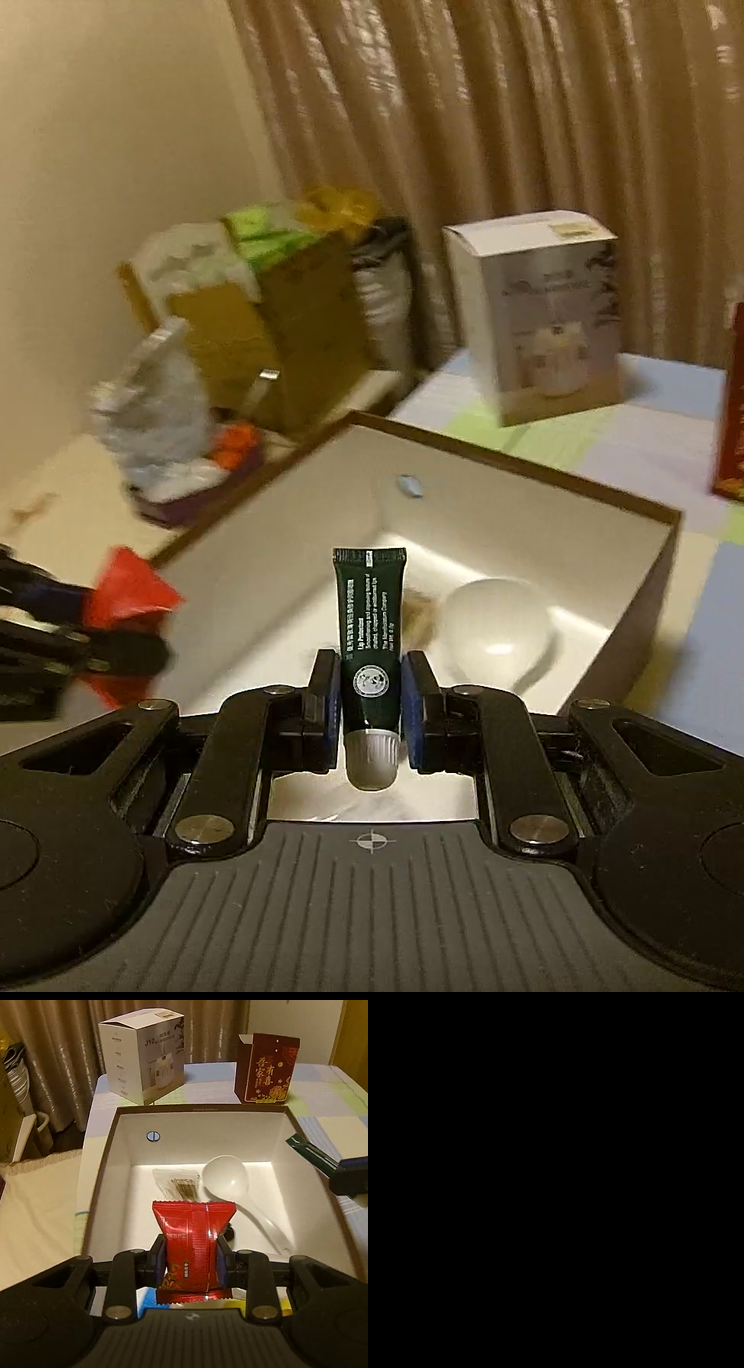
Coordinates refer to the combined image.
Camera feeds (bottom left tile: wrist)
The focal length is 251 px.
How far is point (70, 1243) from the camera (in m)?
0.618
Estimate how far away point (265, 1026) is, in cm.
112.1
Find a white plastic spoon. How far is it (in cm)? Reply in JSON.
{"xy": [226, 1179], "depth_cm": 37.8}
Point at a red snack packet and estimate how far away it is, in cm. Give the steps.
Location: (193, 1235)
Edges: (194, 1202), (194, 1293)
Apparent size = 1293 - 1202 = 91 px
Physical size ≈ 5.5 cm
Depth = focal length · physical size / apparent size = 251 · 5.5 / 91 = 15.2 cm
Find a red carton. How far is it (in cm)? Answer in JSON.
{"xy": [266, 1068], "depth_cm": 46.8}
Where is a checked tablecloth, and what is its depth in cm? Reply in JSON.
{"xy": [364, 1123], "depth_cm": 52.3}
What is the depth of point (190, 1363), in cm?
4.2
